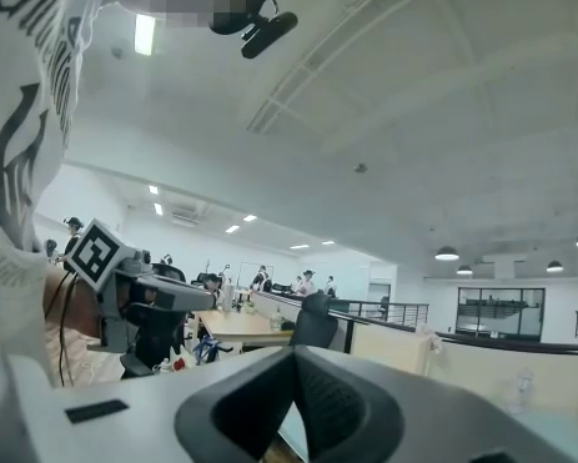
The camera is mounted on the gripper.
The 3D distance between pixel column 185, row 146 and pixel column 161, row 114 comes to 0.66 m.
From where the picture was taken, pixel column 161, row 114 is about 2.27 m away.
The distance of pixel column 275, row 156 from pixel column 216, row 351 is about 2.87 m.
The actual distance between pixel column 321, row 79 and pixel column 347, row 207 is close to 2.38 m.
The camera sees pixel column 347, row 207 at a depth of 3.76 m.
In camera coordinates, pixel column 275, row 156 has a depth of 3.05 m.
